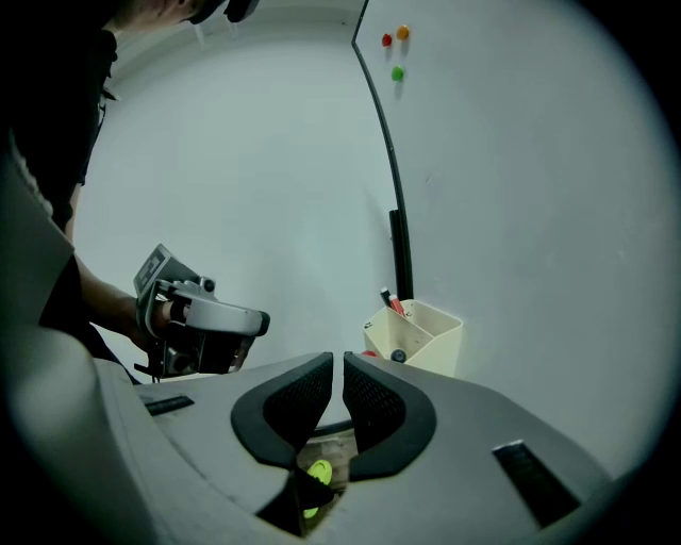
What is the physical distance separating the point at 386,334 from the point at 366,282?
46.9 centimetres

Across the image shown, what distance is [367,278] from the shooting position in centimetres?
72.5

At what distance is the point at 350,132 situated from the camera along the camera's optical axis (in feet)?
2.183

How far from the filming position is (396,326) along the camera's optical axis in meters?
0.237

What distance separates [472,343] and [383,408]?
0.158 meters

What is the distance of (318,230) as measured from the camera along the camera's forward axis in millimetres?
669

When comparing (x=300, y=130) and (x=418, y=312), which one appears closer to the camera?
(x=418, y=312)

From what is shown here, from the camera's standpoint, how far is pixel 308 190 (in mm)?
648

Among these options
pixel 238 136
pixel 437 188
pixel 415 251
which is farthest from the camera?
pixel 238 136

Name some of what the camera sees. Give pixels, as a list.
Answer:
- smooth pale whiteboard [511,192]

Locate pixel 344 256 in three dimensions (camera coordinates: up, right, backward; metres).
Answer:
(0.065, 0.015, -0.697)

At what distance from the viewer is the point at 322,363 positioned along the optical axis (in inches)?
3.45

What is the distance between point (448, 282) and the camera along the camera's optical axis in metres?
0.185

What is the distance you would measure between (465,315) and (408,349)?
9.1 cm

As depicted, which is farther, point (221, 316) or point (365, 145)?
point (365, 145)

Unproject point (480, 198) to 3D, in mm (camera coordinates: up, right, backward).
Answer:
(72, 138, -122)

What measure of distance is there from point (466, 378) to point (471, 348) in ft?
0.151

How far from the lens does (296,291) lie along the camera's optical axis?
66.6 centimetres
